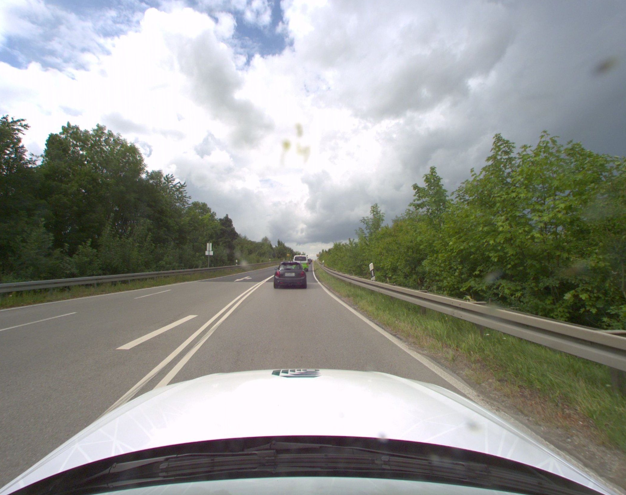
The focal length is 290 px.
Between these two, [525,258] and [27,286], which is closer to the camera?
[525,258]

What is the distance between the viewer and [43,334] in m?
5.79

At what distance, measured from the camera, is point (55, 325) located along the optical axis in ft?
22.2

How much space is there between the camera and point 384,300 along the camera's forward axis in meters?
8.74

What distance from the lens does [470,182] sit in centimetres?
652

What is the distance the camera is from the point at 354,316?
308 inches

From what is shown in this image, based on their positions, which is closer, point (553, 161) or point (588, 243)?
point (588, 243)

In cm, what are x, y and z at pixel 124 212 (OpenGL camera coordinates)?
(-1551, 280, -2288)

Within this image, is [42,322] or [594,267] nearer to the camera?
[594,267]

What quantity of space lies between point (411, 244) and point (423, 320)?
615 centimetres

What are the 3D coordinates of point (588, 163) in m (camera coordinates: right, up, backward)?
(5.90, 1.75, -6.83)

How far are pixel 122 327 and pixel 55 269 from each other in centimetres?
1042

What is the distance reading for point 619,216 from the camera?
4550mm

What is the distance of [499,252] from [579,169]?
282cm

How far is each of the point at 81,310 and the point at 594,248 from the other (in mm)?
12879

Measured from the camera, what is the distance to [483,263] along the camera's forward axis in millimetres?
7601

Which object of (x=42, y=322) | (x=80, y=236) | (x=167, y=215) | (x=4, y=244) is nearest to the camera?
(x=42, y=322)

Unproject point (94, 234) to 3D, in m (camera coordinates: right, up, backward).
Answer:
(-15.74, 0.88, -19.81)

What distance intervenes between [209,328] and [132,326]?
6.48 feet

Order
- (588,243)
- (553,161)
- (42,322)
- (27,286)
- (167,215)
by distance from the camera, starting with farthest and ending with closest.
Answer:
(167,215) > (27,286) > (42,322) > (553,161) > (588,243)

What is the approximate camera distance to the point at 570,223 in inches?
216

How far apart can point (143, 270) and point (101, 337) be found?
15.0 m

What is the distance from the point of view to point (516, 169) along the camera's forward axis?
247 inches
